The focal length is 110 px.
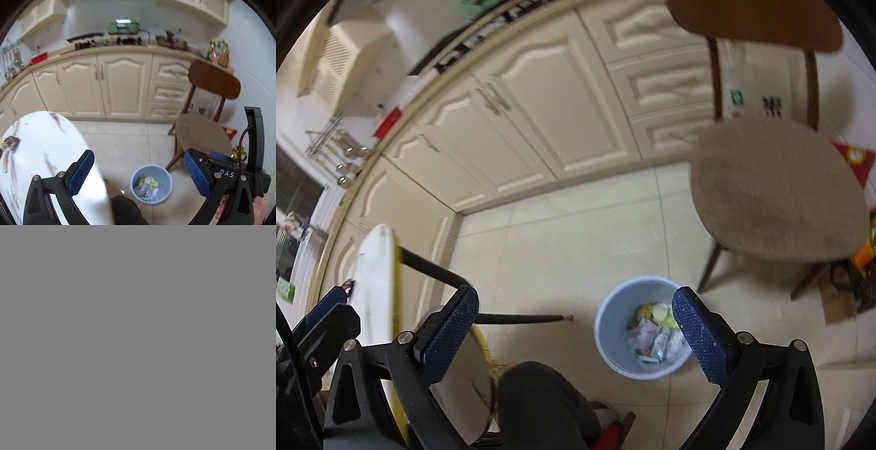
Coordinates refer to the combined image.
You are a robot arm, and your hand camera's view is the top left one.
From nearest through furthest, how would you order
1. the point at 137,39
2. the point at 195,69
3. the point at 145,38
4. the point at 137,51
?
the point at 195,69, the point at 137,51, the point at 137,39, the point at 145,38

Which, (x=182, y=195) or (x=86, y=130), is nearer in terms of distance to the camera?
(x=182, y=195)

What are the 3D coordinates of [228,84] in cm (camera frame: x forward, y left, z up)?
(57.9, -66.0, 27.3)

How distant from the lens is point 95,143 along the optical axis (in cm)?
103.2

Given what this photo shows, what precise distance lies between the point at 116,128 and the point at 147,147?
397 millimetres

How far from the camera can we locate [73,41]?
64.7 cm

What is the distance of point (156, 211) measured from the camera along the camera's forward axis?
664 mm

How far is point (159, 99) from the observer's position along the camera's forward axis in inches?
40.37

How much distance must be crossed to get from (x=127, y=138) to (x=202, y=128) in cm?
72.0

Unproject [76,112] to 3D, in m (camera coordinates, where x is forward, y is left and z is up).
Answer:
(1.103, 0.698, 0.103)

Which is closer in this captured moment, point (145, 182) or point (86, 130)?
point (145, 182)

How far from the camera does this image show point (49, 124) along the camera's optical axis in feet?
0.823

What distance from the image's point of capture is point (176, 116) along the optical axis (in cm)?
118.5

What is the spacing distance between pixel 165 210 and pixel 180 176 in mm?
354

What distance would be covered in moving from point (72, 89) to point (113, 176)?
0.868 m

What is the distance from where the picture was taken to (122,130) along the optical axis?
1.186m

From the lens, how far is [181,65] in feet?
2.508
